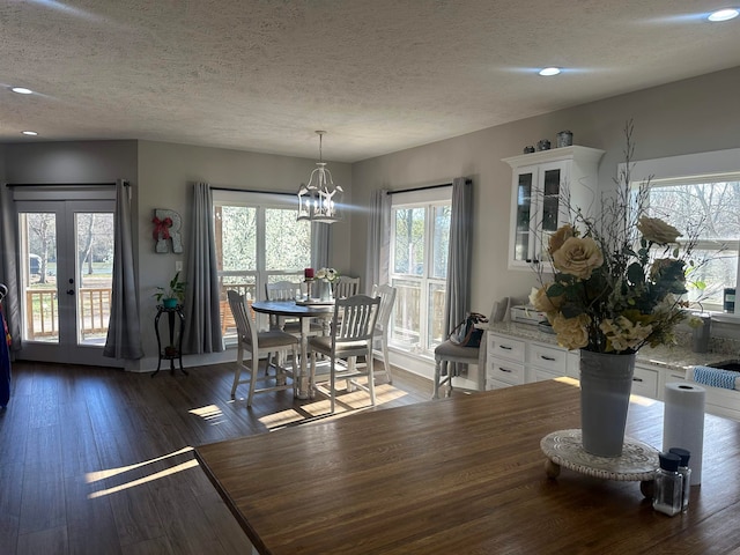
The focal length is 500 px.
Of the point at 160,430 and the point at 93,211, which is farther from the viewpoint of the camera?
the point at 93,211

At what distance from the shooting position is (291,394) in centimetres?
500

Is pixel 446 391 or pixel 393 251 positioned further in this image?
pixel 393 251

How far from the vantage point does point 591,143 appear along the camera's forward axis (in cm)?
388

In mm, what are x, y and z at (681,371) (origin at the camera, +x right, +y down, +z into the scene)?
(1704, 515, 2715)

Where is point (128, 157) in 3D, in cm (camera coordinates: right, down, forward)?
(-274, -136, 565)

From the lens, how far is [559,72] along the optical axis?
3.22m

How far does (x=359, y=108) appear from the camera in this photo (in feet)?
13.6

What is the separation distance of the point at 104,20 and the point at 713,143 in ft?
11.9

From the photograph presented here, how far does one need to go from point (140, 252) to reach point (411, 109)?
139 inches

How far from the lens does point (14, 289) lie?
594 cm

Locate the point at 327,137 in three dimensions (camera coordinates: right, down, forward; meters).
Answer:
(-0.45, -1.51, 5.33)

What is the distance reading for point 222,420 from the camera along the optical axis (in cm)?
422

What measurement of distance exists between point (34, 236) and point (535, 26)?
608cm

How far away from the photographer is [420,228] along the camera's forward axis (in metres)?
5.91

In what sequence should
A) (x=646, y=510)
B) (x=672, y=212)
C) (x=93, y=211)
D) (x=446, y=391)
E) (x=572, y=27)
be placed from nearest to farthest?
1. (x=646, y=510)
2. (x=572, y=27)
3. (x=672, y=212)
4. (x=446, y=391)
5. (x=93, y=211)

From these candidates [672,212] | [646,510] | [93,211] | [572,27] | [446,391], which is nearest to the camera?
[646,510]

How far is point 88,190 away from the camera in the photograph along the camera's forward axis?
5785 millimetres

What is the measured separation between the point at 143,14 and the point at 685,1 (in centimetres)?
256

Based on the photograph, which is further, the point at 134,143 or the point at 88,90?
the point at 134,143

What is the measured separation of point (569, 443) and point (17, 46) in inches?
139

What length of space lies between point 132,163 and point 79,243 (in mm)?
1201

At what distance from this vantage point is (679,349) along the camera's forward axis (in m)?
3.21
